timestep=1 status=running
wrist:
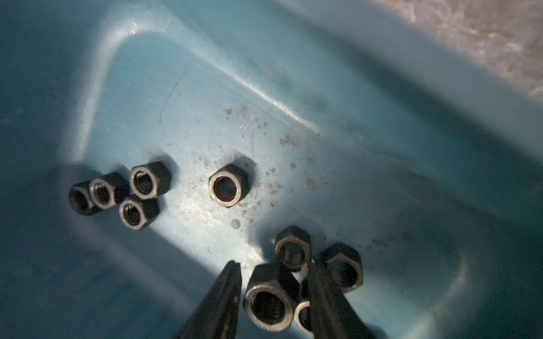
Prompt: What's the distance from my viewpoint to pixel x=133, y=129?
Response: About 0.106 m

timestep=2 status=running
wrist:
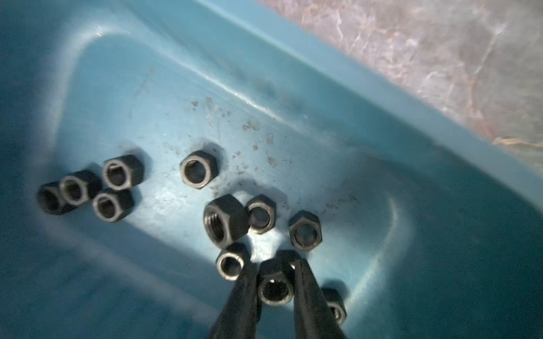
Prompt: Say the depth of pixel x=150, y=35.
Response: About 0.101 m

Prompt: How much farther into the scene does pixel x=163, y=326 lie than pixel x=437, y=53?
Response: About 0.027 m

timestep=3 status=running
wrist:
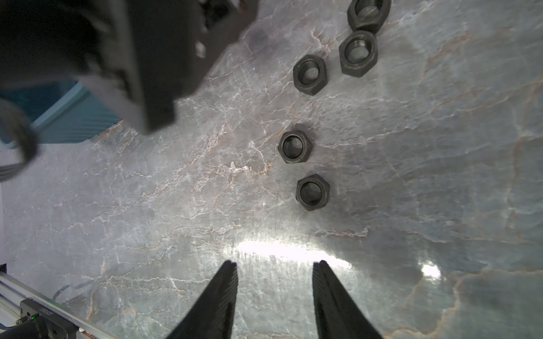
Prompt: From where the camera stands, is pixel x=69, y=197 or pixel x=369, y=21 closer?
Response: Pixel x=369, y=21

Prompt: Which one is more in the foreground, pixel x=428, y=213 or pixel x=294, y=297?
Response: Pixel x=428, y=213

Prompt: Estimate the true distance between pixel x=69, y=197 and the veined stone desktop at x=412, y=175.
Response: About 0.430 m

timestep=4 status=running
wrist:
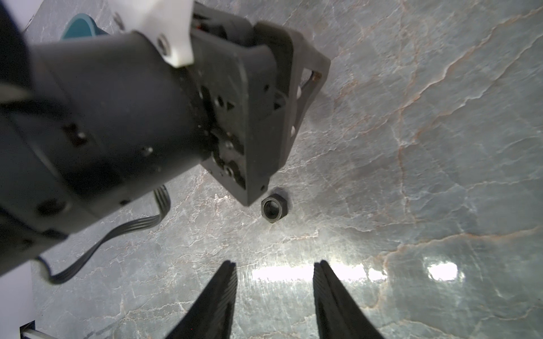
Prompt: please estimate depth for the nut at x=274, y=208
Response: About 0.167 m

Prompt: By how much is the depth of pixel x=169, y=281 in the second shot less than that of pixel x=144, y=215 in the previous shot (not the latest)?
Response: 0.084 m

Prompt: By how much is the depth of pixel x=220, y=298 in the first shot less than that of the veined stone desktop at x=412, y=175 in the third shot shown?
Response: 0.040 m

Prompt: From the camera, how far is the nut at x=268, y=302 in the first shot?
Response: About 0.095 m

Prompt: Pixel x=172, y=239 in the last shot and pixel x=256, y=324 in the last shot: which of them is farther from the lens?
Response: Pixel x=172, y=239 in the last shot

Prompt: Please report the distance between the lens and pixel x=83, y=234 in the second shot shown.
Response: About 0.128 m

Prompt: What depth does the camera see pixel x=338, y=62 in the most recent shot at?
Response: About 0.149 m

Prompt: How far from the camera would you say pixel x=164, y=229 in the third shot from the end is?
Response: About 0.123 m

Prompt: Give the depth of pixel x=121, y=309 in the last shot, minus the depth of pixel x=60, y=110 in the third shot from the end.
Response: 0.172 m

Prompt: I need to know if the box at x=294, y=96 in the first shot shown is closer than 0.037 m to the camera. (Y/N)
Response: N

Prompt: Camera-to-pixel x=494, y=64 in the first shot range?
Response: About 0.071 m

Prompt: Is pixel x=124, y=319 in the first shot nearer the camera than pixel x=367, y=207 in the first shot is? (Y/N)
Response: N

